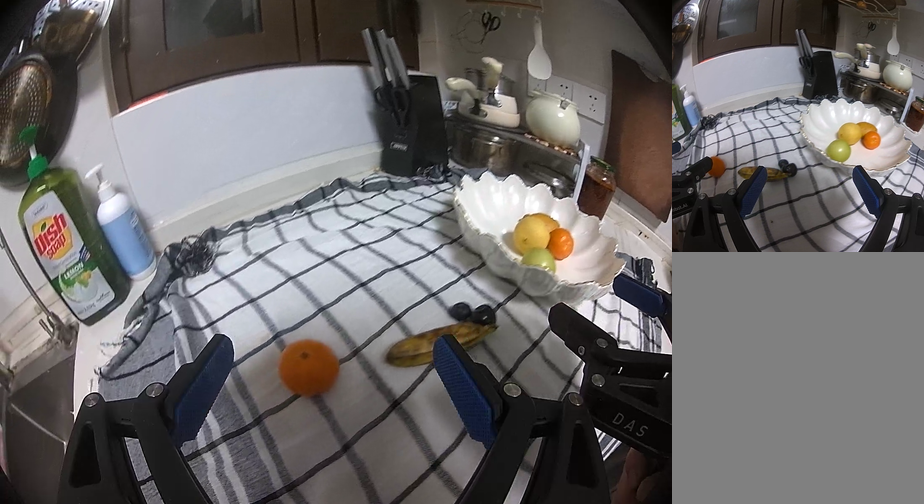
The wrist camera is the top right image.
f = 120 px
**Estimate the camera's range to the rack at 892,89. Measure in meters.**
Somewhere near 0.373m.

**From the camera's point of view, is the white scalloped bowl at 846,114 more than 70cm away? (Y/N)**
N.

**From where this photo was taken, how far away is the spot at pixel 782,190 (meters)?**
Maybe 0.195m.

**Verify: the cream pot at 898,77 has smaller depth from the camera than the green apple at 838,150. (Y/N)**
N.

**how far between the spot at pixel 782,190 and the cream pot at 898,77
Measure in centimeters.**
Around 58.8cm, point to point.

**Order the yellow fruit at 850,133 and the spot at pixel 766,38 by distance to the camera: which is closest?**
The yellow fruit at 850,133 is closest.

